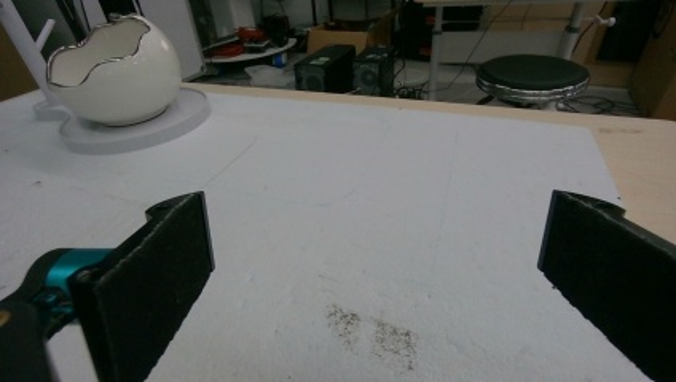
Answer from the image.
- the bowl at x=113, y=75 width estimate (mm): 122
